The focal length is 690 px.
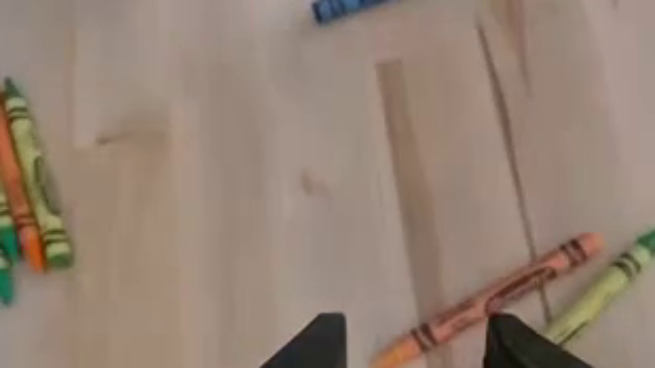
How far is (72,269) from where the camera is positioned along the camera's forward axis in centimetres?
27.3

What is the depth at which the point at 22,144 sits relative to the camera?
0.962 feet

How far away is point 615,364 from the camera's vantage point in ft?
0.733

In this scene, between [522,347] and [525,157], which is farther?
[525,157]

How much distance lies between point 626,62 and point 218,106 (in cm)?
16.3

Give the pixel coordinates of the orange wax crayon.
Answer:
(484, 303)

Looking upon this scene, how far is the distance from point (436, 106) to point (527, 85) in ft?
0.119

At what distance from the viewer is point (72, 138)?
0.973 ft

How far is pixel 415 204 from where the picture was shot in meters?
0.258

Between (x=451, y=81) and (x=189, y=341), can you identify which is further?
(x=451, y=81)

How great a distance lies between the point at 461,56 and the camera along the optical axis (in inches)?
10.96

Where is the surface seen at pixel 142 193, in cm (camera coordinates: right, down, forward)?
(-7.3, 0.4, 28.1)

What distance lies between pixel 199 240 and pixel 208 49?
85 millimetres

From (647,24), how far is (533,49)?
1.79 inches

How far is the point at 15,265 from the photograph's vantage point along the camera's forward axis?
278 millimetres

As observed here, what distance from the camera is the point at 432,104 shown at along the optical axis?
273 millimetres

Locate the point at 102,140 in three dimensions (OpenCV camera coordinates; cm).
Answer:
(-9.3, -1.8, 29.4)

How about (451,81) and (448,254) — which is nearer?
(448,254)
